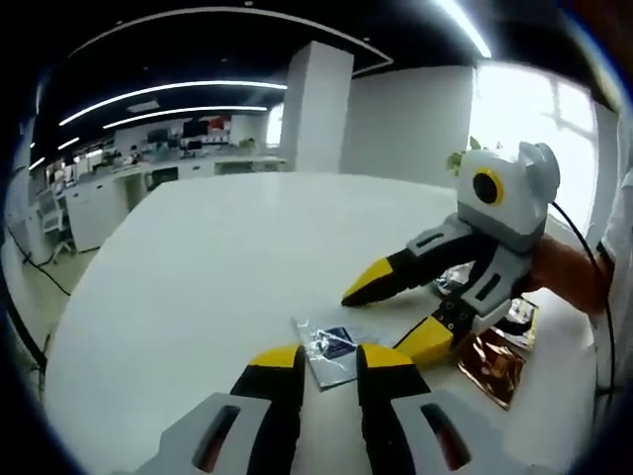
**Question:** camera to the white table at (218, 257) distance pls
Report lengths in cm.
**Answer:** The depth is 19.4 cm.

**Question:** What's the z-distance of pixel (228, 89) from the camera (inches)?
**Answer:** Roughly 128.1 in.

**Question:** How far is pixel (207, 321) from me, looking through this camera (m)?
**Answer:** Approximately 0.121 m.

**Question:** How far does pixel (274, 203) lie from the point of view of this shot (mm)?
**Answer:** Close to 396 mm.

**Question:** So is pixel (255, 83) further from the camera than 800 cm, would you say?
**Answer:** nope

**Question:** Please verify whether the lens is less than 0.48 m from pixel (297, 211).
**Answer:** yep

